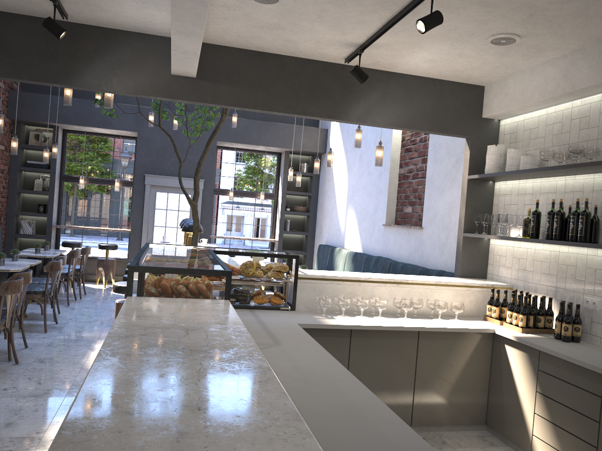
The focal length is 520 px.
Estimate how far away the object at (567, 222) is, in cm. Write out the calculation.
Edges: (569, 205), (565, 240)
Real size ≈ 27.6 cm
Apparent size = sqrt((569 - 565)^2 + (240 - 205)^2) = 35 px
Depth = focal length * real size / apparent size = 520 * 27.6 / 35 = 410.1 cm
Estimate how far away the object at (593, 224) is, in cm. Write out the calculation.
Edges: (595, 204), (593, 243)
Real size ≈ 28.2 cm
Apparent size = sqrt((595 - 593)^2 + (243 - 204)^2) = 39 px
Depth = focal length * real size / apparent size = 520 * 28.2 / 39 = 376.0 cm
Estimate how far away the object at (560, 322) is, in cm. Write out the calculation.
Edges: (562, 300), (556, 339)
Real size ≈ 29.4 cm
Apparent size = sqrt((562 - 556)^2 + (339 - 300)^2) = 39 px
Depth = focal length * real size / apparent size = 520 * 29.4 / 39 = 392.0 cm
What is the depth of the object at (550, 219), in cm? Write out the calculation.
Edges: (552, 199), (548, 239)
Real size ≈ 31.6 cm
Apparent size = sqrt((552 - 548)^2 + (239 - 199)^2) = 40 px
Depth = focal length * real size / apparent size = 520 * 31.6 / 40 = 410.8 cm
